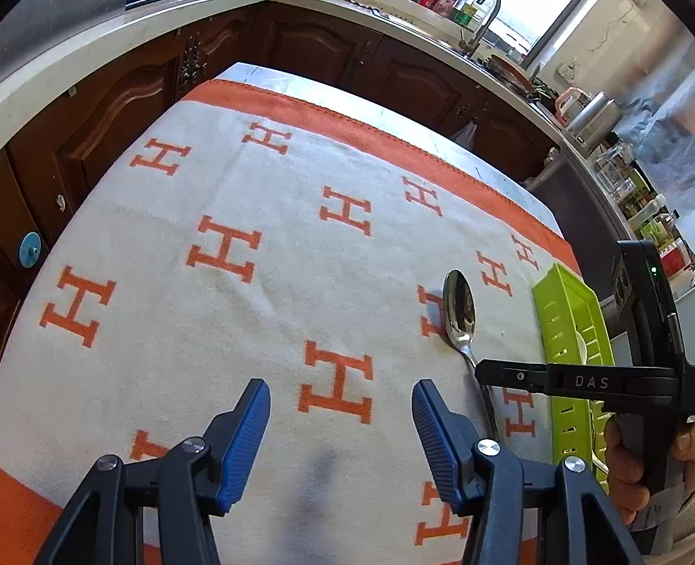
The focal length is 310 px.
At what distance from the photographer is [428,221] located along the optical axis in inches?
12.21

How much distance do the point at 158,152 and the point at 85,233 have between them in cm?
10.4

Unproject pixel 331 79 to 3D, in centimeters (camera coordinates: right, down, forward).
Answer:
(-4.3, -63.2, 80.8)

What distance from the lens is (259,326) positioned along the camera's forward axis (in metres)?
0.182

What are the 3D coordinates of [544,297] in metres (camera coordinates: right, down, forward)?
(0.234, 0.012, 0.313)

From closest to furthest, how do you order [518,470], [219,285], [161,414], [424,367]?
[518,470], [161,414], [219,285], [424,367]

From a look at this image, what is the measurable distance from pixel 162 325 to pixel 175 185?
0.120m

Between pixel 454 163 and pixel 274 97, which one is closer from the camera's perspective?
pixel 274 97

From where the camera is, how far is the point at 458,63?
72.3 cm

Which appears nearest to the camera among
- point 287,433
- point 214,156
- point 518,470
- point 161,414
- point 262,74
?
point 518,470

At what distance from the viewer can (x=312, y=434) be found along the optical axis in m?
0.160

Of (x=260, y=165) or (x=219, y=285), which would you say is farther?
(x=260, y=165)

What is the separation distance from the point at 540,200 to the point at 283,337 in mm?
1124

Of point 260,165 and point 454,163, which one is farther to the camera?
point 454,163

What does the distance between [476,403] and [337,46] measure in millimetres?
943

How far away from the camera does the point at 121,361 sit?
136mm

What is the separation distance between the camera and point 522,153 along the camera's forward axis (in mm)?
958

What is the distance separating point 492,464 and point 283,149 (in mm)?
301

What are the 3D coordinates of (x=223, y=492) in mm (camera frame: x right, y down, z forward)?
(-31, 52, 60)

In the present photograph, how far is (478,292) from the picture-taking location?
0.935 ft

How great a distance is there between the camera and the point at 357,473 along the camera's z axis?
0.513ft

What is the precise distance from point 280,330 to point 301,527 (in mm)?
119

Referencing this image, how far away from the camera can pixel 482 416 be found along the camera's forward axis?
0.211 metres
